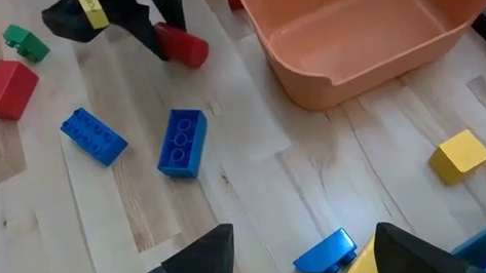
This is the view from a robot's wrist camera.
If a tool sweeps the yellow cube seen at x=461, y=154 leftward in the camera image, does the yellow cube seen at x=461, y=154 get closer to the blue block seen at x=94, y=135?
yes
Which way should a wrist camera swing, right or left, to re-center its view from the blue block seen at x=94, y=135 to the yellow cube seen at x=461, y=154?
right
A scanner reads this picture one horizontal line at a time, beginning with the top line. Which of the yellow cube seen at x=461, y=154 or the red block seen at x=4, y=96 does it reach first?
the red block
